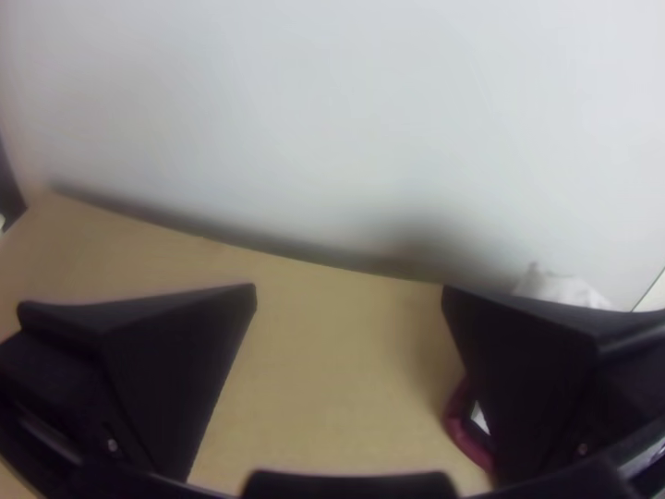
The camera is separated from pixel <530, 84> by 31.4 cm.
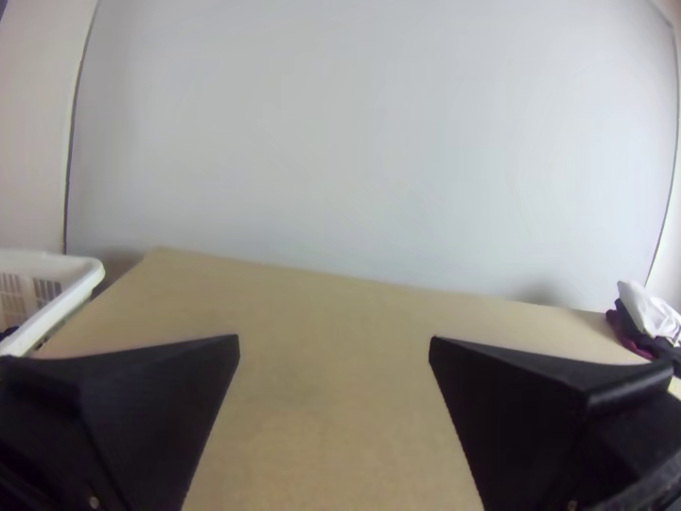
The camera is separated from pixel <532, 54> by 56.9 cm.
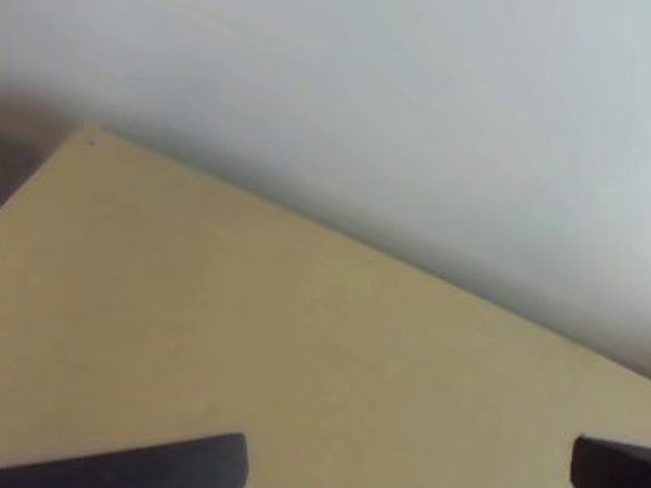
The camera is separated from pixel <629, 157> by 57.2 cm.
